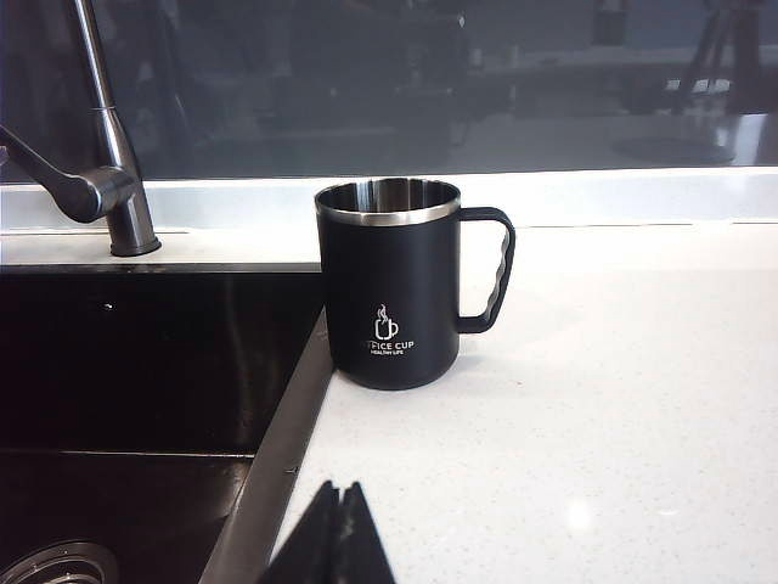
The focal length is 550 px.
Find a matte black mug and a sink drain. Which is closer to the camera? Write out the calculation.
Matte black mug: pixel (390, 230), depth ≈ 28.4 cm
Sink drain: pixel (77, 562), depth ≈ 46.4 cm
Compare the depths: 28.4 < 46.4
Closer: matte black mug
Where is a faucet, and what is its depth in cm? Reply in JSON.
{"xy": [110, 191], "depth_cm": 50.8}
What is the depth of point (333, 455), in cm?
27.8
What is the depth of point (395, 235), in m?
0.285
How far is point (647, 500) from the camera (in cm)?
24.5
